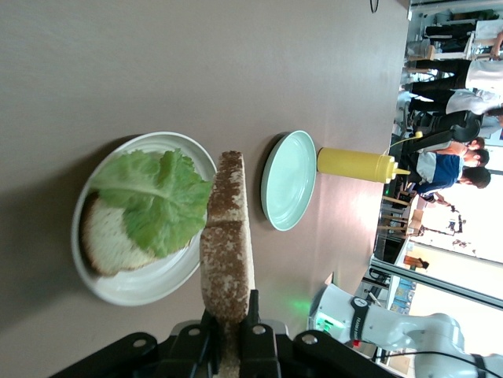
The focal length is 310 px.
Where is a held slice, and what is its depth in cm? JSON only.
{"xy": [229, 252], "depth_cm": 12.7}
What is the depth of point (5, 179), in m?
0.245
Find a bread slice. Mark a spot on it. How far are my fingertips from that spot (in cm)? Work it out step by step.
Where the fingertips would meet: pixel (234, 307), depth ≈ 16.4 cm
Bread slice: pixel (106, 237), depth ≈ 30.8 cm
Ahead = object depth - fingertip depth = 30.8 - 16.4 = 14.4 cm
Right of the fingertips ≈ -14.0 cm
Down from the fingertips ≈ -1.6 cm
Distance = √(ahead² + right² + down²) = √(14.4² + (-14.0)² + (-1.6)²) = 20.1 cm
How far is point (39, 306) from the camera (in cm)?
28.5
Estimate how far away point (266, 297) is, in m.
0.681
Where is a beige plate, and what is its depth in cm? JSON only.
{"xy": [142, 287], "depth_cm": 36.1}
